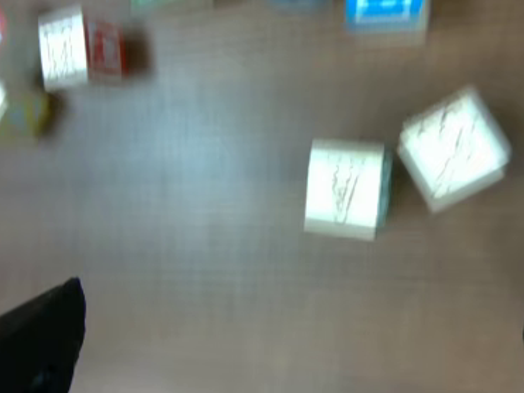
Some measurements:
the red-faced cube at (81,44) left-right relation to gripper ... Left.
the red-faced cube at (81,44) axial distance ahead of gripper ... 0.157 meters.
